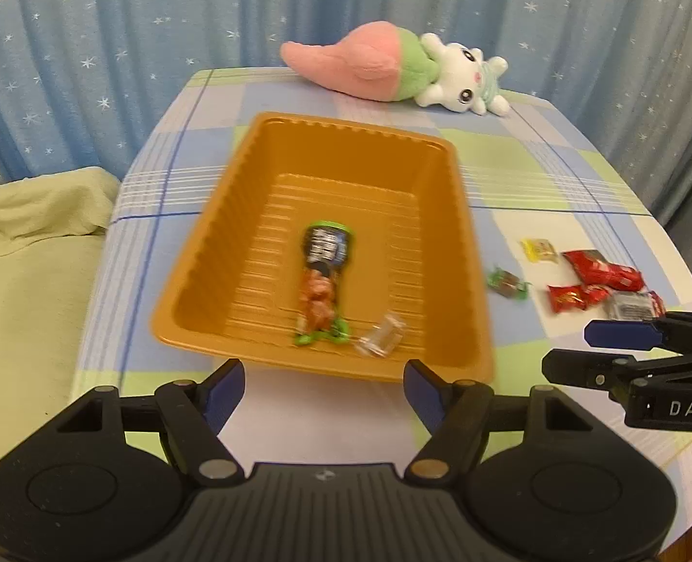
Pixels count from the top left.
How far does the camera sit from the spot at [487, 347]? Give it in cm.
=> 21.5 centimeters
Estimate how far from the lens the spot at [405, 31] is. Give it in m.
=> 0.465 meters
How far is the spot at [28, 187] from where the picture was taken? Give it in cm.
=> 61.7 centimeters
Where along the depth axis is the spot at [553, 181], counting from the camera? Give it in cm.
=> 46.0 centimeters
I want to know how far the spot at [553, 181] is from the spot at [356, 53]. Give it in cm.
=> 34.3 centimeters
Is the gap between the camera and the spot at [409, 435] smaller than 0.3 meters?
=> yes
